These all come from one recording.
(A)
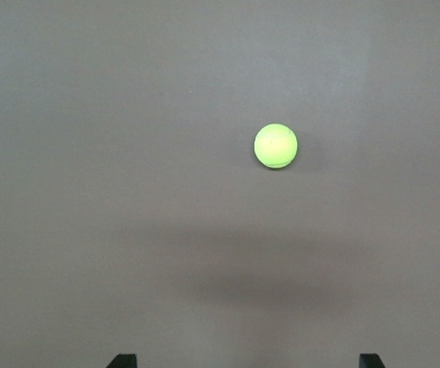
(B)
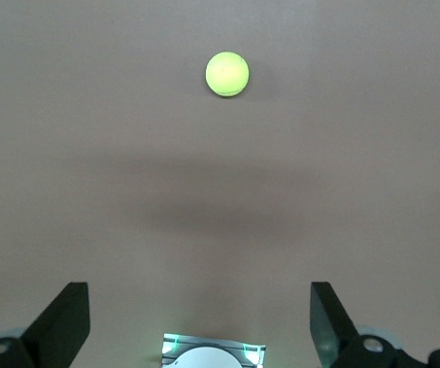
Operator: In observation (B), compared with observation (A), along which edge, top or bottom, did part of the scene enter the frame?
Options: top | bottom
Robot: bottom
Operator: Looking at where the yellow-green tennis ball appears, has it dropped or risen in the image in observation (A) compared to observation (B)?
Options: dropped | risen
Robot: dropped
